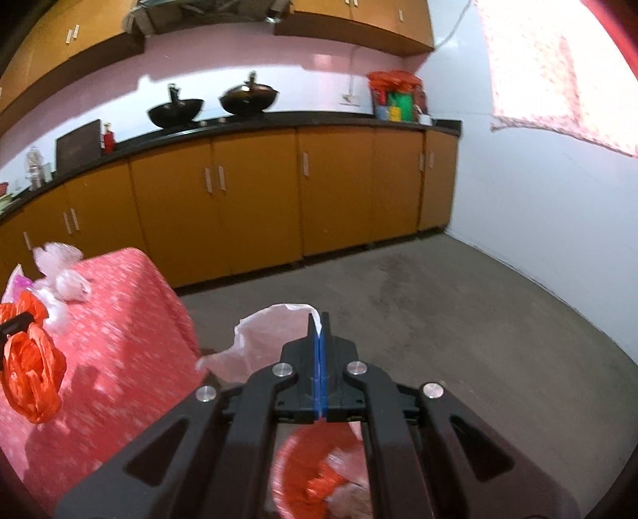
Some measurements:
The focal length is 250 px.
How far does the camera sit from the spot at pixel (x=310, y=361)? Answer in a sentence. Along the camera's viewing axis, the spot at pixel (x=310, y=361) is 8.8 cm out.
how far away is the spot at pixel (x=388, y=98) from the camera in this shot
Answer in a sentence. The spot at pixel (x=388, y=98) lies at roughly 146.9 cm from the camera.
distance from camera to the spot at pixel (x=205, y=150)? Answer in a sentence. Judging by eye, the spot at pixel (x=205, y=150) is 86.5 cm from the camera.
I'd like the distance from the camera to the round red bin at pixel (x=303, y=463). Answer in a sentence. From the viewpoint of this photo, the round red bin at pixel (x=303, y=463) is 32.7 cm away.
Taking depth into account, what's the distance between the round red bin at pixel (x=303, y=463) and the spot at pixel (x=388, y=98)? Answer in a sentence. The actual distance between the round red bin at pixel (x=303, y=463) and the spot at pixel (x=388, y=98) is close to 200.6 cm.
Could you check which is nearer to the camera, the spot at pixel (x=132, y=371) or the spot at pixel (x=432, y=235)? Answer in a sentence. Between the spot at pixel (x=132, y=371) and the spot at pixel (x=432, y=235), the one closer to the camera is the spot at pixel (x=132, y=371).
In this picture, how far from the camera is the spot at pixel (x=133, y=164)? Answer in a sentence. The camera is separated from the spot at pixel (x=133, y=164) by 74.8 cm.
